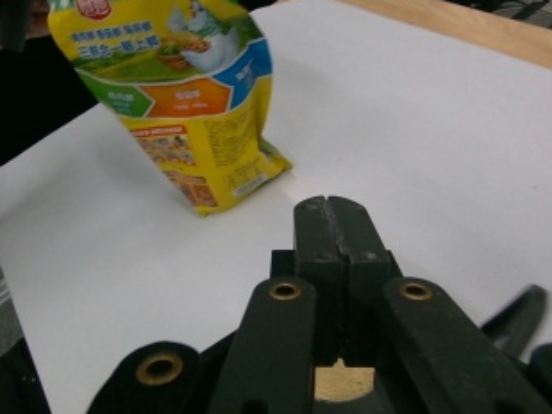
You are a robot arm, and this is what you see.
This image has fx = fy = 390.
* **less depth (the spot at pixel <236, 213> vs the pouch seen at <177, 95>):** The pouch seen at <177, 95>
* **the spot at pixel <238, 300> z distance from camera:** 11.8 inches
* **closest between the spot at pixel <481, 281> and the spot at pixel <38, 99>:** The spot at pixel <481, 281>
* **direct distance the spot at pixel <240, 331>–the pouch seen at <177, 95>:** 9.4 inches
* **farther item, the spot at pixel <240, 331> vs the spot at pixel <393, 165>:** The spot at pixel <393, 165>
